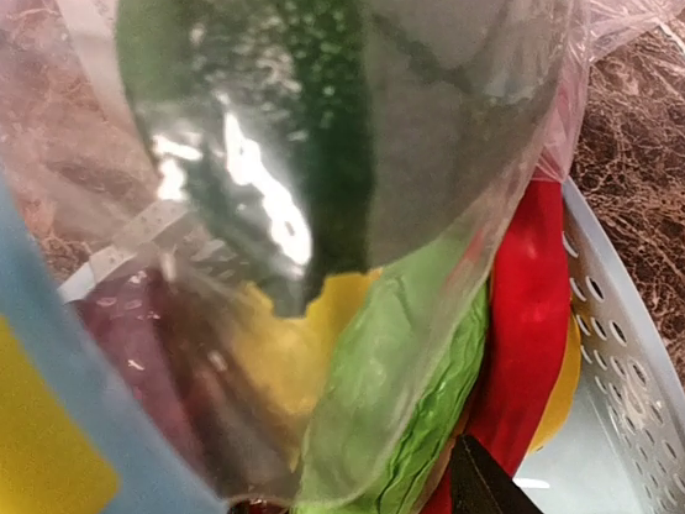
- How far away from the viewer does pixel (x=605, y=302) sit? [centimetres]
- approx. 10 centimeters
- Estimate how far from the lens pixel (x=611, y=399) is. [centimetres]
- approx. 14 centimeters
- What depth does the camera see pixel (x=628, y=136) at? [centimetres]
- approx. 16 centimeters
- How far does pixel (x=681, y=124) lie from the point of view of this shot? [centimetres]
- approx. 15 centimeters
- For my depth test, please say which of pixel (x=651, y=477) and pixel (x=490, y=463) is the farther object.
- pixel (x=651, y=477)
- Estimate how far from the lens pixel (x=609, y=104) is. [centimetres]
- approx. 16 centimeters
- Pixel (x=681, y=124) and pixel (x=651, y=477): distance? [centimetres]
- approx. 16 centimeters
